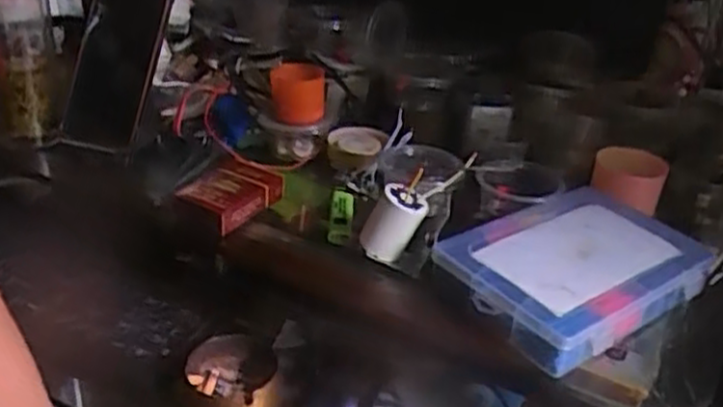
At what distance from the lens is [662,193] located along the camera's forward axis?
71.2cm

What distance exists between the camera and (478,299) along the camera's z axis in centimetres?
55.3

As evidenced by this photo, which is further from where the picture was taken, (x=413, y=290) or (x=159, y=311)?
(x=159, y=311)

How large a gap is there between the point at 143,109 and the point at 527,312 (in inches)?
17.75

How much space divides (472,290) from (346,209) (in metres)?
0.174

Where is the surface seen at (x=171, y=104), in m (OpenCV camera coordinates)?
(-0.205, -0.106, 0.820)

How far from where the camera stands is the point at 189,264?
0.770 metres

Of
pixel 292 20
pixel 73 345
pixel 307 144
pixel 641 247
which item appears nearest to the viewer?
pixel 641 247

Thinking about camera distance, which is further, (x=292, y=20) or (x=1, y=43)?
(x=292, y=20)

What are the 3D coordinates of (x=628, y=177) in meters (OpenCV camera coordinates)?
(0.246, -0.024, 0.704)

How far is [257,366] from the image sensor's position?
66.4cm

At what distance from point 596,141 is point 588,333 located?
28.4cm

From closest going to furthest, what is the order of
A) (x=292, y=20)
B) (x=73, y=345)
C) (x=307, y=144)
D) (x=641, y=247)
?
1. (x=641, y=247)
2. (x=73, y=345)
3. (x=307, y=144)
4. (x=292, y=20)

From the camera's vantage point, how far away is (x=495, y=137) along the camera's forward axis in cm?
79.8

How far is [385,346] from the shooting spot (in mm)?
734

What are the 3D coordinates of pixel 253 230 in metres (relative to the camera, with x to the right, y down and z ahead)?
(-0.096, 0.023, 0.674)

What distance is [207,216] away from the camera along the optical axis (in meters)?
0.667

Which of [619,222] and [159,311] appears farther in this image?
[159,311]

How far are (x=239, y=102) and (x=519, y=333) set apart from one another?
41.2 centimetres

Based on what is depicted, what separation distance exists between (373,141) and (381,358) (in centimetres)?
21.5

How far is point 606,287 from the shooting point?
552mm

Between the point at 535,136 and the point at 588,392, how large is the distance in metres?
0.343

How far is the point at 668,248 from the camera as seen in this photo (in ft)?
1.991
